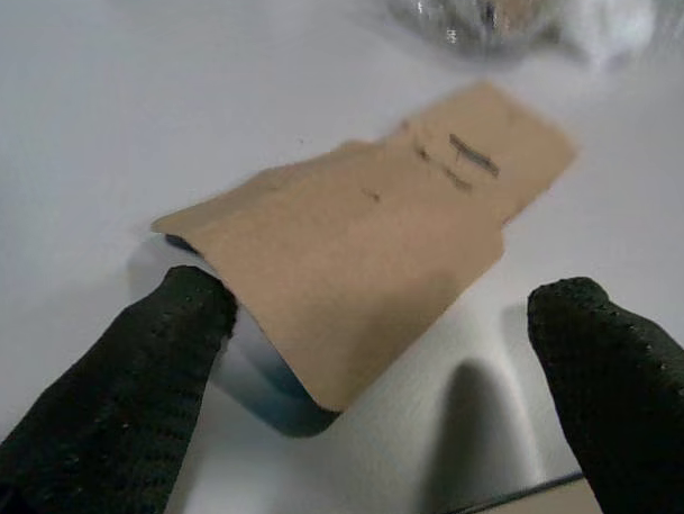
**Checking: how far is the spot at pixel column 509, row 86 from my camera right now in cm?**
approx. 17.5 cm

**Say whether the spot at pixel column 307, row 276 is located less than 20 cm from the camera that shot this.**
yes

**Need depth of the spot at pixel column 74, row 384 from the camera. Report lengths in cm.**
approx. 6.1 cm

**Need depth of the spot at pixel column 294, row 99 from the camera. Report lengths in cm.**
approx. 14.1 cm

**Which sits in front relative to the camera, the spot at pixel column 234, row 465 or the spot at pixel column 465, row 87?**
the spot at pixel column 234, row 465

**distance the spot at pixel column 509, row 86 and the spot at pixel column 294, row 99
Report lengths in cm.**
approx. 8.9 cm

